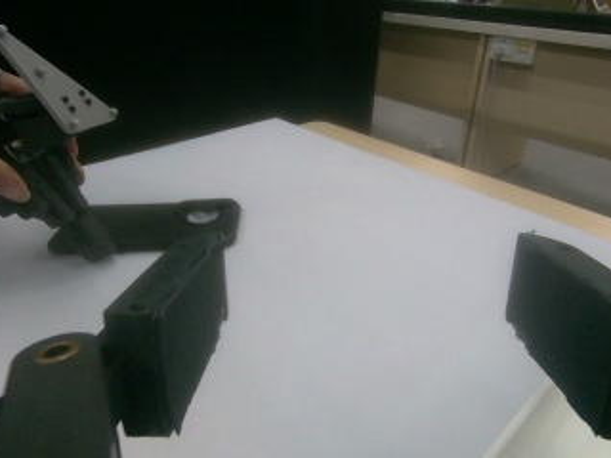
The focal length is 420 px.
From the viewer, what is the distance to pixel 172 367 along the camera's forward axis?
0.070 meters

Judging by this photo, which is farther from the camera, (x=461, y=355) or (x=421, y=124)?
(x=421, y=124)

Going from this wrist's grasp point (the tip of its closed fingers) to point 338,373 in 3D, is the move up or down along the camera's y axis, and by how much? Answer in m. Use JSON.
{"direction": "down", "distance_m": 0.082}

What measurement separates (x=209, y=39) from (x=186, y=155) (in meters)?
0.929

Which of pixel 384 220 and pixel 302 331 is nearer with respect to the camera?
pixel 302 331

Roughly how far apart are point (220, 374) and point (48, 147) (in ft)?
0.701

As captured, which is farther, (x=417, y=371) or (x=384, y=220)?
(x=384, y=220)

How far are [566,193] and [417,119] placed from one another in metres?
1.000

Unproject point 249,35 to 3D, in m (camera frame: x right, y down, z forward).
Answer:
(-0.192, -0.669, 1.443)

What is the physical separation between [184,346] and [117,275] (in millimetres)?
302

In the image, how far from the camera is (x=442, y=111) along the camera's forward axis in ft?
5.990

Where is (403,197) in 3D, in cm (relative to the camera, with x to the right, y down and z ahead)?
(11.1, -3.5, 46.0)

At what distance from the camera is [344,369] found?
26.1 cm

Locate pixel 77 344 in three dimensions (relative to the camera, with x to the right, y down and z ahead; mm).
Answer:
(-35, 18, 65)

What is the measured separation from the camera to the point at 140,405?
69mm

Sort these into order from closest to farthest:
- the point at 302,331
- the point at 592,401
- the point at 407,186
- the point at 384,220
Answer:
1. the point at 592,401
2. the point at 302,331
3. the point at 384,220
4. the point at 407,186

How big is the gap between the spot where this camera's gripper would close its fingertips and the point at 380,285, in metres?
0.226

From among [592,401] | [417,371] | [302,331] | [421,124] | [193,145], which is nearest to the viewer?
[592,401]

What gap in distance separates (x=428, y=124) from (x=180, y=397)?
8.515ft

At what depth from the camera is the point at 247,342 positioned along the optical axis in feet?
0.928

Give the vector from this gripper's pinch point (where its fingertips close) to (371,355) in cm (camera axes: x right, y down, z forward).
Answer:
(2.8, 7.4, 15.8)

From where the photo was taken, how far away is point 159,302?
6.8 centimetres

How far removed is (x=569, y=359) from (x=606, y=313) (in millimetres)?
14

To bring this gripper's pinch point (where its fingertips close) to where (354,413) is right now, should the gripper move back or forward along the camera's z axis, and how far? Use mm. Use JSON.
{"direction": "forward", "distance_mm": 122}

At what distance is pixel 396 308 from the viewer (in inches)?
12.10

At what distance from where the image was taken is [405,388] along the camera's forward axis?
24.6cm

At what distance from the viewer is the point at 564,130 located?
1482 millimetres
